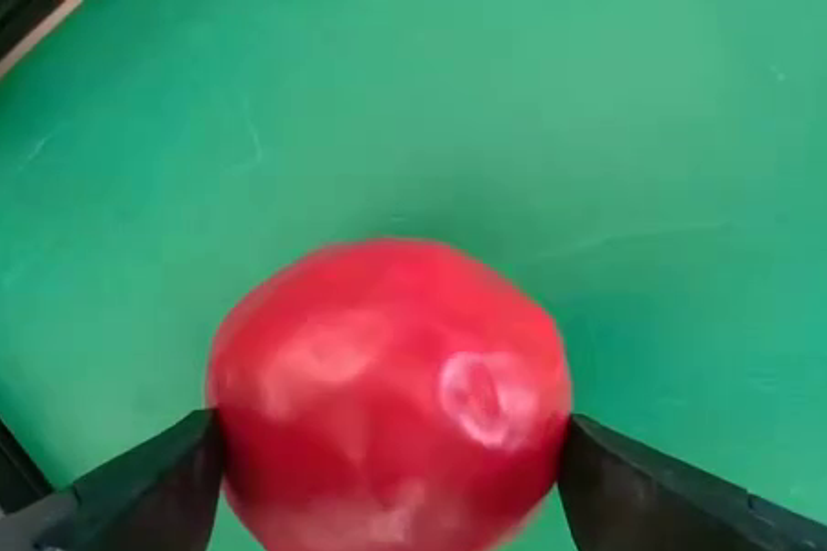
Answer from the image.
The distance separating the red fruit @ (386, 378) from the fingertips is 0.023 m.
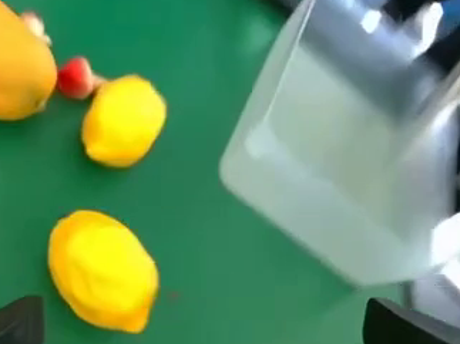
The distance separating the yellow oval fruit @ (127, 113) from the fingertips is 0.196 m.
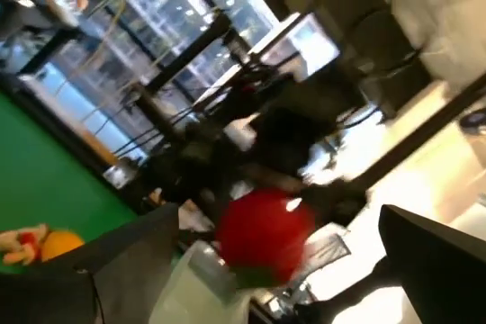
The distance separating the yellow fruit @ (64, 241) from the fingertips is 0.405 m.
